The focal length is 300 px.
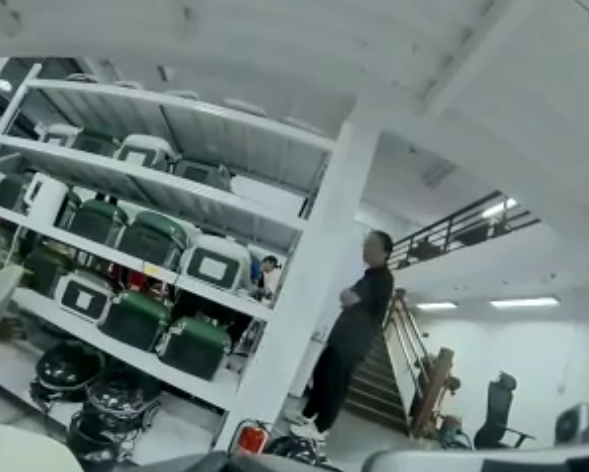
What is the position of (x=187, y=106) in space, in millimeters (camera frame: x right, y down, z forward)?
(-511, -682, 1466)

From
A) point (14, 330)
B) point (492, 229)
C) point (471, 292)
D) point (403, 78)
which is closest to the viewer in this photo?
point (14, 330)

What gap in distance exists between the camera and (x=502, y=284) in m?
4.474

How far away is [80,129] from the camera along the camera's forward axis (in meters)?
1.523

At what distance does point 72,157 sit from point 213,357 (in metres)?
1.269

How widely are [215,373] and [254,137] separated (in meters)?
1.227

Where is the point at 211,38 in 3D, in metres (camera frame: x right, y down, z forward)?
(-0.566, -1.570, 2.196)

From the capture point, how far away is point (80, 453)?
72.1 centimetres

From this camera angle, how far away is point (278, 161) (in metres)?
1.803

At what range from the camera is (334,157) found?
149.2 centimetres

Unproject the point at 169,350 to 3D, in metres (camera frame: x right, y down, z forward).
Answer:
(-0.551, 0.501, 1.189)

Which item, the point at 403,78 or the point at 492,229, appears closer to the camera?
the point at 403,78

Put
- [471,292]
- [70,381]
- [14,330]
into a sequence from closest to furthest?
1. [70,381]
2. [14,330]
3. [471,292]

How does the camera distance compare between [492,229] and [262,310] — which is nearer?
[262,310]

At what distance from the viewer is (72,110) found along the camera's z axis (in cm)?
171.5

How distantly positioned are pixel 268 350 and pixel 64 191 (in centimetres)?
146.2

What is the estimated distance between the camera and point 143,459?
98.5cm

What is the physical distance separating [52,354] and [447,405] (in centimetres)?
572.9

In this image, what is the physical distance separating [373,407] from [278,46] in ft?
14.111

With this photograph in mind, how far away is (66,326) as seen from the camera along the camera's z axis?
1094 millimetres

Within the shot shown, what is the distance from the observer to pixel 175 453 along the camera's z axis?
1.154 metres

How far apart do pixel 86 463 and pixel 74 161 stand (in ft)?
4.858
